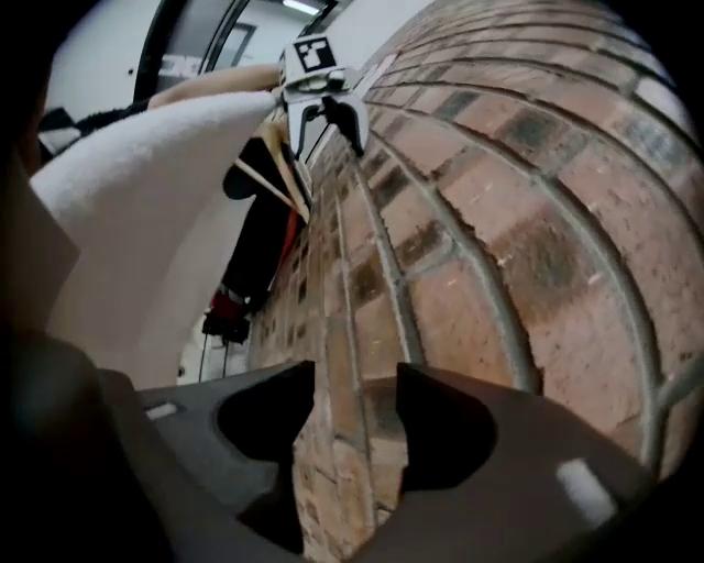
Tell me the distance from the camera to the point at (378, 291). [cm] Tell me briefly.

Estimated at 16.3 cm.

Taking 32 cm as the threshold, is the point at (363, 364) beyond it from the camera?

No

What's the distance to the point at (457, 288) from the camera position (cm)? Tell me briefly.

Around 10.0 cm.

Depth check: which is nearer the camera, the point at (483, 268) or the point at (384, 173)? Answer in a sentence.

The closer one is the point at (483, 268).

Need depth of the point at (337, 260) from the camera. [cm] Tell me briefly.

24.7 cm from the camera.

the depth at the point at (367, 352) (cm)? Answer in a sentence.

I'd estimate 15.3 cm.

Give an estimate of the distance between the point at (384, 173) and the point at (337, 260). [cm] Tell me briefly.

Approximately 14.2 cm.

